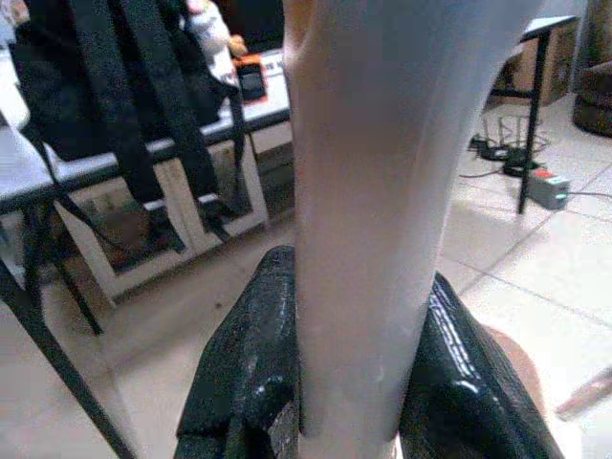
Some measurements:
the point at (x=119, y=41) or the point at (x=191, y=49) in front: the point at (x=119, y=41)
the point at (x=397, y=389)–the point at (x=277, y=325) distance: 2.3cm
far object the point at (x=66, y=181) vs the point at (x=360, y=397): the point at (x=66, y=181)
